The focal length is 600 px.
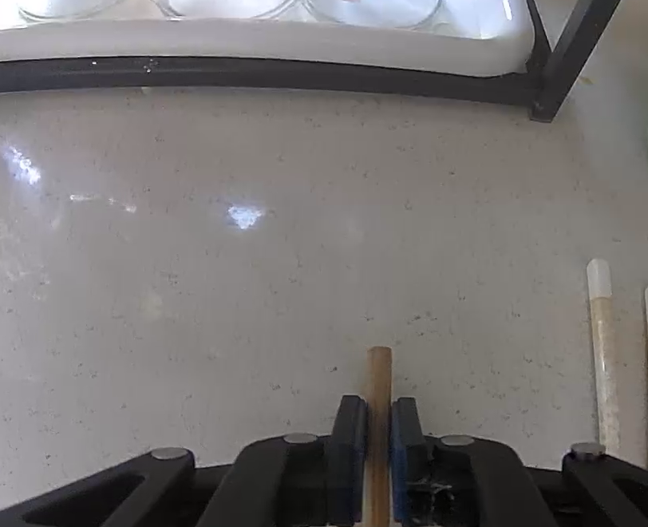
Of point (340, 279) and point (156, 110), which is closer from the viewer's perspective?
point (340, 279)

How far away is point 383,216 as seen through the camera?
7.86 inches

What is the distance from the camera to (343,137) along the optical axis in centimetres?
21.3

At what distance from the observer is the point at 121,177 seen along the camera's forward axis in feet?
0.654

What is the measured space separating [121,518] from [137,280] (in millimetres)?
119

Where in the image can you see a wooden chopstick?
(377,401)

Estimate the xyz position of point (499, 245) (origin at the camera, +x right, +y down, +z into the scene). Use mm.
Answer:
(60, -6, 199)

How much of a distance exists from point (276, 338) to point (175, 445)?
0.145ft

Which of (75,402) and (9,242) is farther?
(9,242)

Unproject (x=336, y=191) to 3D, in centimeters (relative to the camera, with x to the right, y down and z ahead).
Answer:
(0.4, -2.5, 20.3)

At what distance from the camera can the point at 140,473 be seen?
0.086 metres

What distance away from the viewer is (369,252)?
0.193m

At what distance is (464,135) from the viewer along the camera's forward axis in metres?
0.220

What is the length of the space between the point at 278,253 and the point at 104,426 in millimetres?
76

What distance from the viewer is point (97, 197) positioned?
19.5 cm

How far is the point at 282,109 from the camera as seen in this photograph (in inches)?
8.58

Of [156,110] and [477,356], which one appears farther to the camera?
[156,110]

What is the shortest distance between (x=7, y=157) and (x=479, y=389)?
0.609 ft
